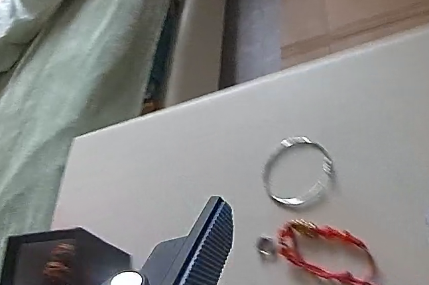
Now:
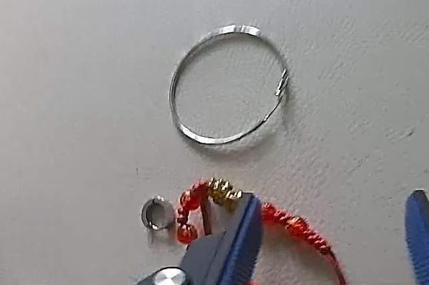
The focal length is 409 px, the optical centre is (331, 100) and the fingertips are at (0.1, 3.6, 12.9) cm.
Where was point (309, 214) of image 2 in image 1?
[353, 229]
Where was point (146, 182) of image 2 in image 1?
[254, 229]
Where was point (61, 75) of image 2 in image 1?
[182, 177]
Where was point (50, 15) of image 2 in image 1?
[164, 141]
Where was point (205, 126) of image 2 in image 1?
[287, 195]
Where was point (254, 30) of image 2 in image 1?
[308, 139]
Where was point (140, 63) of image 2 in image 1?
[235, 165]
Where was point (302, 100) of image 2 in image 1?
[340, 173]
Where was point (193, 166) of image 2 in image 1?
[283, 216]
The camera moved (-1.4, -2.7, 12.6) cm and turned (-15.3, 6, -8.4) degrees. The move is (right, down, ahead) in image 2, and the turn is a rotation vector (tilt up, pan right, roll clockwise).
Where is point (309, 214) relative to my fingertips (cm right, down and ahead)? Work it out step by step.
Same point in image 1: (353, 229)
Lens distortion: small
Corrected for the turn = (353, 229) rotated by (15.3, -6, 8.4) degrees = (300, 115)
Parallax in y = 115 - 214 = -99 px
Pixels from centre = 115 - 100 = 15 px
Depth = (focal length · move down - pixels from centre · move ahead) / parallax = (409 · (-2.7) - 15 · 12.6) / (-99) = (-1104.3 - 189) / (-99) = -1293.3 / (-99) = 13.1 cm
Right of the camera = (x - centre x) · depth / focal length = (309 - 331) · 13.1 / 409 = -0.7 cm
Down from the camera = (y - centre y) · depth / focal length = (214 - 100) · 13.1 / 409 = 3.7 cm
From the fingertips = (right, down, depth) - fingertips = (-0.7, 3.7, 13.1) - (0.1, 3.6, 12.9) = (-0.8, 0.1, 0.2) cm
Would closing now pinch that exact spot? yes
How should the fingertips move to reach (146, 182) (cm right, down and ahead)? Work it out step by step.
Same point in image 1: (254, 229)
Lens distortion: large, but it mostly cancels out here
Corrected for the turn = (254, 229) rotated by (15.3, -6, 8.4) degrees = (203, 103)
Parallax in y = 103 - 182 = -79 px
Pixels from centre = 103 - 100 = 3 px
Depth = (focal length · move down - pixels from centre · move ahead) / parallax = (409 · (-2.7) - 3 · 12.6) / (-79) = (-1104.3 - 37.8) / (-79) = -1142.1 / (-79) = 14.5 cm
Right of the camera ≈ -7.1 cm
Down from the camera ≈ 3.2 cm
From the fingertips = (right, down, depth) - fingertips = (-7.1, 3.2, 14.5) - (0.1, 3.6, 12.9) = (-7.2, -0.4, 1.6) cm
Would closing now pinch that exact spot? no
